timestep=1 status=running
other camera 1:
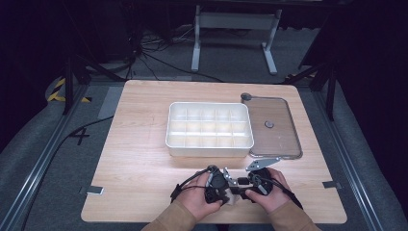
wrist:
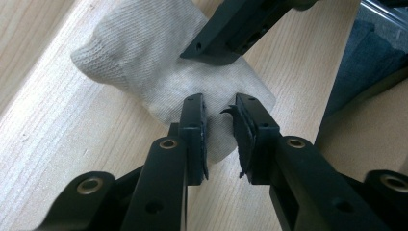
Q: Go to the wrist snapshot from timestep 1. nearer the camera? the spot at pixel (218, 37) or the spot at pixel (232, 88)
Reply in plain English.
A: The spot at pixel (218, 37) is nearer the lens.
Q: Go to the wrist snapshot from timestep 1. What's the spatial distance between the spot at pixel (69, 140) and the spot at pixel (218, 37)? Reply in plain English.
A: I'd say 9.6 cm.
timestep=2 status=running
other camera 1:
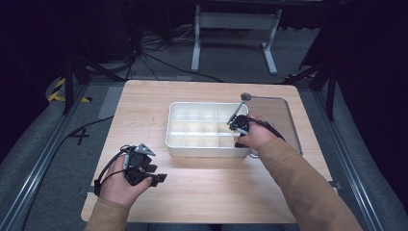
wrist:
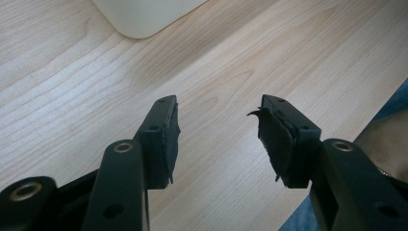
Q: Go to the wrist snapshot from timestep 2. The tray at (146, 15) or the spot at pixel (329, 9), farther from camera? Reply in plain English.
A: the spot at pixel (329, 9)
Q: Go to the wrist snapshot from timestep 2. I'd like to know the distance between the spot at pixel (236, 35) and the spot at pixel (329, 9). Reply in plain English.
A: 13.1 cm or so.
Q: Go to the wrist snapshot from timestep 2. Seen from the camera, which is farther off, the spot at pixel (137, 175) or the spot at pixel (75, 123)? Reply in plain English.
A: The spot at pixel (75, 123) is the more distant one.
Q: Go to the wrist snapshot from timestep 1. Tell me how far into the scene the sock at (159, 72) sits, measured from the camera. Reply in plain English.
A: It's about 8.3 cm away.
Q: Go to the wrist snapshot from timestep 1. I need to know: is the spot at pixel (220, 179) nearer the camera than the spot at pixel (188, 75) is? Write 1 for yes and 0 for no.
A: 0
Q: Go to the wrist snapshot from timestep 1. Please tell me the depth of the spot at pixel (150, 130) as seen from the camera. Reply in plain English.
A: Close to 11.9 cm.
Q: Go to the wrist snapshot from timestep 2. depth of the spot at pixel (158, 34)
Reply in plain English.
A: Approximately 20.2 cm.
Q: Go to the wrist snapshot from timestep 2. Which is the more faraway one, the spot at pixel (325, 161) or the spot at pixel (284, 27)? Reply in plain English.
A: It would be the spot at pixel (284, 27).
